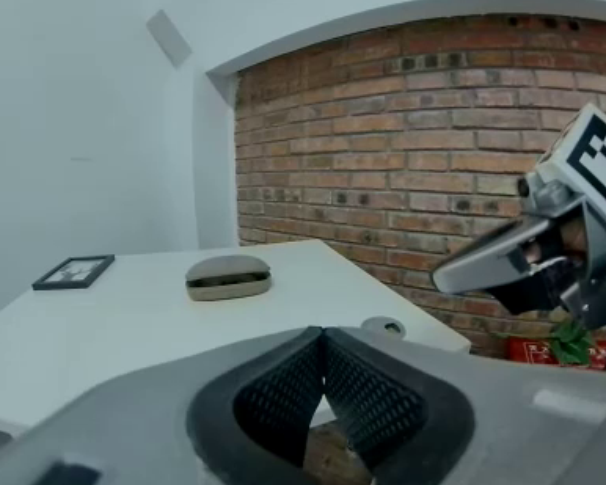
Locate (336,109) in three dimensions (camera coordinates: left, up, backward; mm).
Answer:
(-106, 431, -686)

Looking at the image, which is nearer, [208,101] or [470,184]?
[470,184]

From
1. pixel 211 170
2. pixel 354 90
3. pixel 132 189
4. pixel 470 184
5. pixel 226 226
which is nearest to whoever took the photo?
pixel 470 184

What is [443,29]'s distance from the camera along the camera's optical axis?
17.48 inches

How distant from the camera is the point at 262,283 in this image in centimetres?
45.8

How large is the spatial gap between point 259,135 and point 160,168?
1.370ft

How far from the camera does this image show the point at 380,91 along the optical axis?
0.599 metres

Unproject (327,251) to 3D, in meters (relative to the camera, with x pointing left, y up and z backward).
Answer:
(-0.071, -0.028, -0.695)

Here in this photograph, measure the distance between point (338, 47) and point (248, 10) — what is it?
35.2 cm

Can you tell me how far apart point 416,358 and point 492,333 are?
762 millimetres

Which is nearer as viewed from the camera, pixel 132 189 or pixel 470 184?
pixel 470 184

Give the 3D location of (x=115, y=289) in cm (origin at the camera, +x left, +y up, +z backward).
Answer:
(41.6, -11.3, -45.9)

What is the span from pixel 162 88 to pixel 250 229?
2.285 feet

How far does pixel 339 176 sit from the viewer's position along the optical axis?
0.736 meters

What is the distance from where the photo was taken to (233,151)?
0.972m

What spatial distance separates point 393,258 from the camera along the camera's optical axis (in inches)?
27.60

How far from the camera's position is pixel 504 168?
0.472 m

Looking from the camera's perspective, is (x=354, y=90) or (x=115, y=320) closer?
(x=115, y=320)

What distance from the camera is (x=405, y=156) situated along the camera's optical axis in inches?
24.02

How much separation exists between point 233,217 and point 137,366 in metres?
0.829

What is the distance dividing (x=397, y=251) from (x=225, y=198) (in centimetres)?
72.7

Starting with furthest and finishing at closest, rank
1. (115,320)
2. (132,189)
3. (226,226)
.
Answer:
(226,226) → (132,189) → (115,320)

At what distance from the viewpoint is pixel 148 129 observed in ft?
2.516
